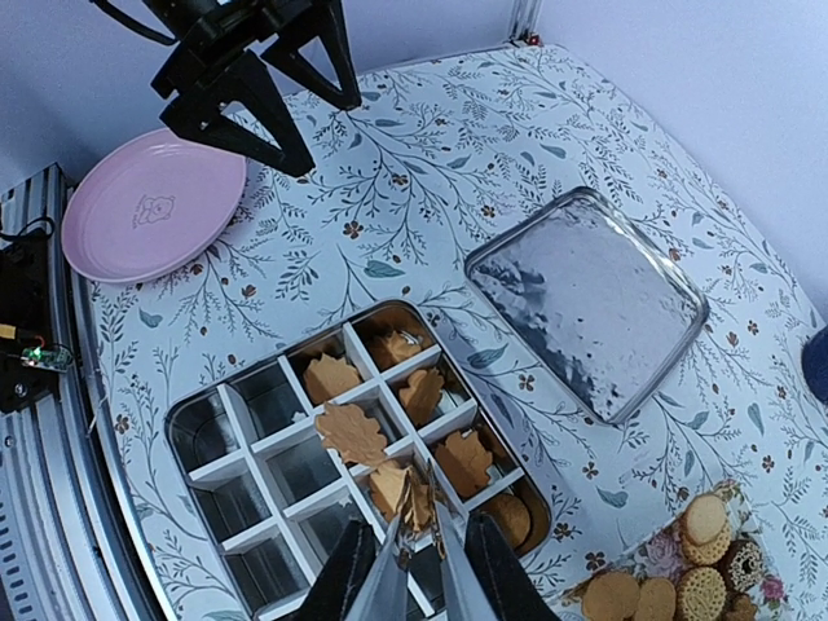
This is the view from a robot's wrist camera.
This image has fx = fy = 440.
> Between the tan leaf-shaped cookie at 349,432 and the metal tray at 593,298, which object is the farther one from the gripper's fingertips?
the metal tray
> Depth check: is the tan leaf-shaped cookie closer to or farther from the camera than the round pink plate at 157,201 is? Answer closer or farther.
closer
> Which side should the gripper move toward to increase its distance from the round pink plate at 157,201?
right
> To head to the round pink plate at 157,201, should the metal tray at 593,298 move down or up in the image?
up
